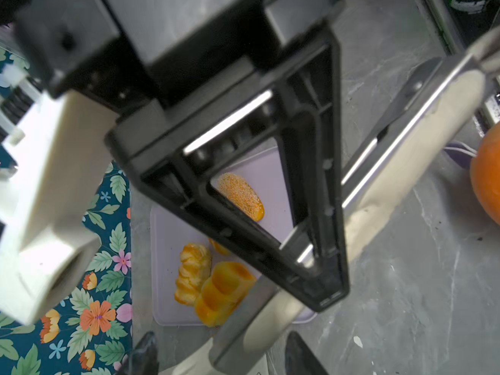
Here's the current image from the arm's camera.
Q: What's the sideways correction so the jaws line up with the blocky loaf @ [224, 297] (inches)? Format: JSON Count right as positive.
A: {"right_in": 0.3}
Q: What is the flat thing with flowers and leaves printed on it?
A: It is a floral patterned cloth or covering.
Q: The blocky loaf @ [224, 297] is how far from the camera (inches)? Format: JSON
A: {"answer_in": 15.5}
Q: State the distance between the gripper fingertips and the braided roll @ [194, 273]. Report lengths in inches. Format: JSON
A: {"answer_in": 15.5}
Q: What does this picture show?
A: A wrist-camera view shows black and white gripper parts above a grey surface, with bread-like items on a pale tray, a floral cloth and a round orange object nearby.
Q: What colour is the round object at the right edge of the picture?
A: It is orange.
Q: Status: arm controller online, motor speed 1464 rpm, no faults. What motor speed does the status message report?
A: The reported motor speed is 1464 rpm.
